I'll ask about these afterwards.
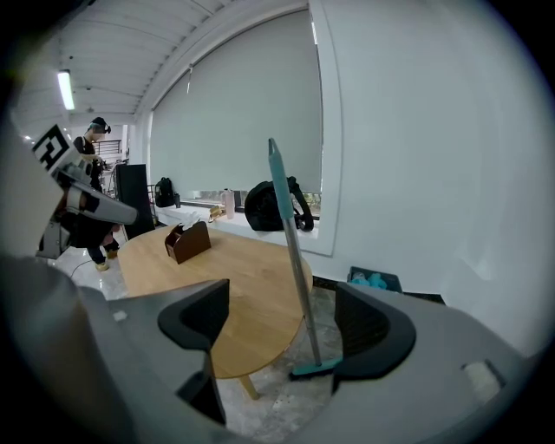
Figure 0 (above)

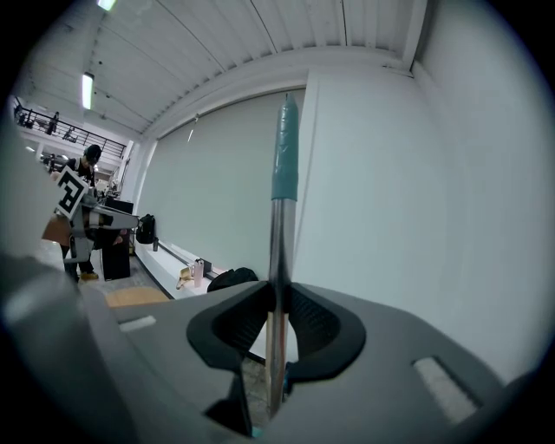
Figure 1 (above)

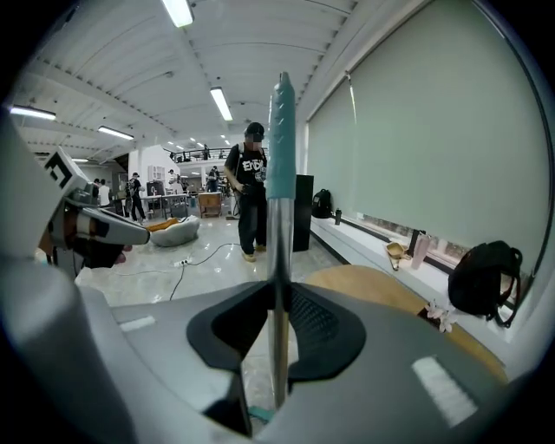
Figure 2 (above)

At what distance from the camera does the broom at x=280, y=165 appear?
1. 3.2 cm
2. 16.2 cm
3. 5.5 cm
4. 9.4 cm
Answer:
4
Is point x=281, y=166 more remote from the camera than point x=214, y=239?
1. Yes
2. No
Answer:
2
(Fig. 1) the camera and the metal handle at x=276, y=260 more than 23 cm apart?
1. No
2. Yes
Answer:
1
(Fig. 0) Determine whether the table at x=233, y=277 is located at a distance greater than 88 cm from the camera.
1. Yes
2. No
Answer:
2
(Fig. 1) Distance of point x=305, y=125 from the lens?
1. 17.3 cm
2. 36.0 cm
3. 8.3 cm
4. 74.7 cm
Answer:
4
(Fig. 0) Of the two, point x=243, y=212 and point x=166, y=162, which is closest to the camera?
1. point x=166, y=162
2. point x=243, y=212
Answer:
2
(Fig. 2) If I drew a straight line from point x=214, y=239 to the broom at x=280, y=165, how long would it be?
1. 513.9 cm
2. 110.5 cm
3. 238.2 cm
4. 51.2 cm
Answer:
3
